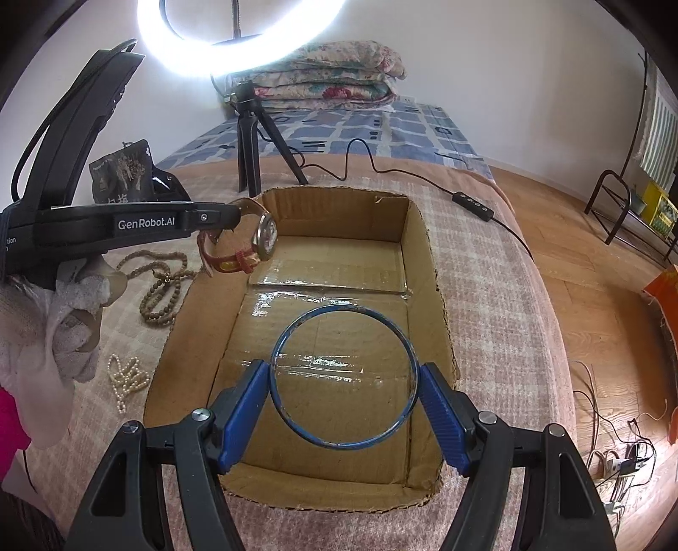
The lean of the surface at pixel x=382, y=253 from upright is 89°.
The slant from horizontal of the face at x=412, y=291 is 78°.
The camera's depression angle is 46°.
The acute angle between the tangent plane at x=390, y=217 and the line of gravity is 3°.
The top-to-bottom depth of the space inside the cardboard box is 57 millimeters.
